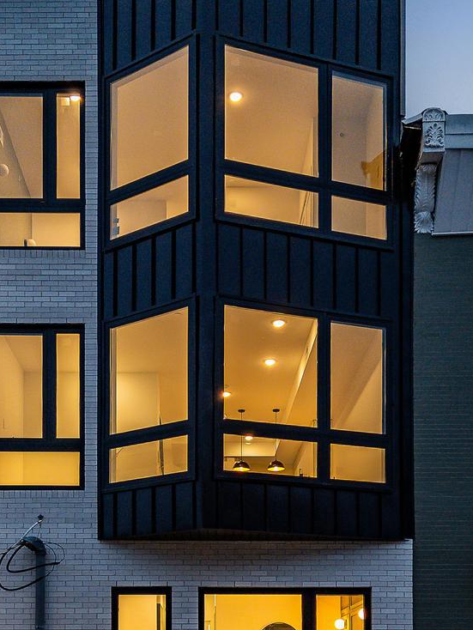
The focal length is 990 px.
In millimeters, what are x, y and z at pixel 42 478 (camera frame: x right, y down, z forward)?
(-2512, 2111, 12519)

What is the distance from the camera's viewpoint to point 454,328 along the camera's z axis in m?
13.0

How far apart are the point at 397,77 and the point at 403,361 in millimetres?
3721

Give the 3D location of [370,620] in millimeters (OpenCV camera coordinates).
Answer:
(1722, 3903, 12371)

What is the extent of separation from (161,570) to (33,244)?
4.58 metres

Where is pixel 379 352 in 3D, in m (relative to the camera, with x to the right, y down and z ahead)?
(1.84, 0.49, 12.82)

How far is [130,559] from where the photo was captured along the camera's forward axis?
12.3 metres

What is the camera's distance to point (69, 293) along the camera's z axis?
505 inches

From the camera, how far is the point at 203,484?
11.4 meters

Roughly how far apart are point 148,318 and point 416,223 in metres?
3.71

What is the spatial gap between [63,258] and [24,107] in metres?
2.12

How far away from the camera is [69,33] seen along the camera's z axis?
43.8ft

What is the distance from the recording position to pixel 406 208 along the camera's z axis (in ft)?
43.4

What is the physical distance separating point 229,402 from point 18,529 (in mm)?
3219

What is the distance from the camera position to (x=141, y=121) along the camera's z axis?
1288cm

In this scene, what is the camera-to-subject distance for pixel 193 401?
1170 cm

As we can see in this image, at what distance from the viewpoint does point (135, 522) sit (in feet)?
39.3

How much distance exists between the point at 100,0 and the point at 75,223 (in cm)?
294
